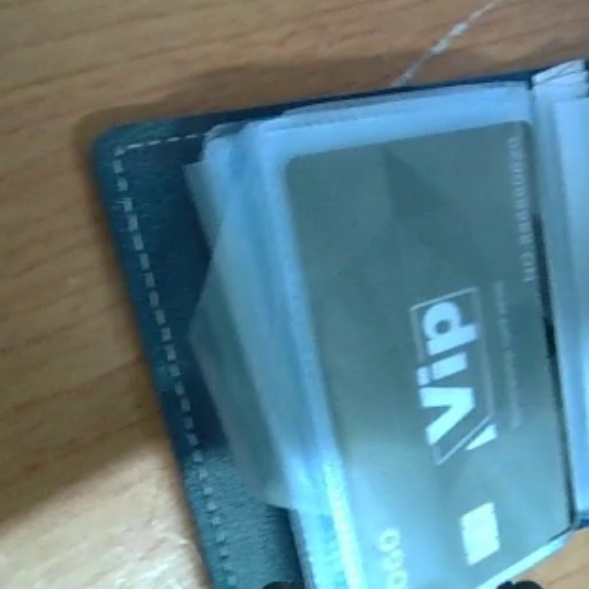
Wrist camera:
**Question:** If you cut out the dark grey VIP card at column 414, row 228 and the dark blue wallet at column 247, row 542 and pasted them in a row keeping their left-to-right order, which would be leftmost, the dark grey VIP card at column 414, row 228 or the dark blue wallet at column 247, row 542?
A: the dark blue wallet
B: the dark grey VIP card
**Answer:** A

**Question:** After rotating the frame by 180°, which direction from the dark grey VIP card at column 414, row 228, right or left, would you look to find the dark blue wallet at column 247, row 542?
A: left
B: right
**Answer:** B

